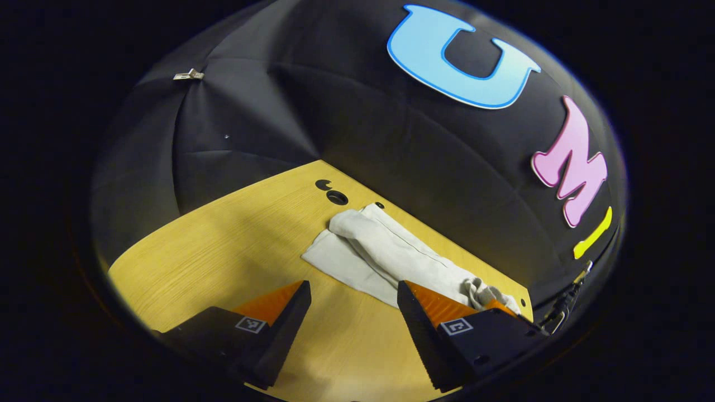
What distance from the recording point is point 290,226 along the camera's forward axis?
27.5 cm

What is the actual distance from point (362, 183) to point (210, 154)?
0.49 m

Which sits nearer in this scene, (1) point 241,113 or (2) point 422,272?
(2) point 422,272

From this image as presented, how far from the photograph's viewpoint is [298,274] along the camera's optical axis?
0.21 meters

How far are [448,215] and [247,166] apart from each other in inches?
23.92

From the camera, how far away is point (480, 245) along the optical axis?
0.43 metres

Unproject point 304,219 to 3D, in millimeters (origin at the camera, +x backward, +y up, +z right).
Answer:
(-305, -31, -91)

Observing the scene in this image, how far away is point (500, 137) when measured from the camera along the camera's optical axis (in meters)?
0.24

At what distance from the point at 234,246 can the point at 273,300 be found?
138 mm

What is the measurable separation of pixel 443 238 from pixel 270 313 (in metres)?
0.50

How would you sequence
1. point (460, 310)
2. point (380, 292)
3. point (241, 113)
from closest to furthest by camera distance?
point (460, 310) < point (380, 292) < point (241, 113)

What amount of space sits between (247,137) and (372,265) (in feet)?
1.66

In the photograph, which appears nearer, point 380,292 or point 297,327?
point 297,327

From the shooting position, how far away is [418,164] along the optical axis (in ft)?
1.26

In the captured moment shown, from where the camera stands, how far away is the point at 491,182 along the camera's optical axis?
0.31 metres

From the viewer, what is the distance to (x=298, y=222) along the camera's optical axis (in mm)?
290

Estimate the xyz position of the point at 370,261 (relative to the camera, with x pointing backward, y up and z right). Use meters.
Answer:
(-0.277, -0.106, 0.022)

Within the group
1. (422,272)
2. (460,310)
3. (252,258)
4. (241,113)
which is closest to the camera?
(460,310)

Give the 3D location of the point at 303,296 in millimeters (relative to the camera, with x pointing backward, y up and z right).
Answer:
(-121, -84, -43)

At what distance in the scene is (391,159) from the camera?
1.338ft

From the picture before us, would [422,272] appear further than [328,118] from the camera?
No

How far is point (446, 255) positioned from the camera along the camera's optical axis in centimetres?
40.7

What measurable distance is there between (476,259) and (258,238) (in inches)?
23.54
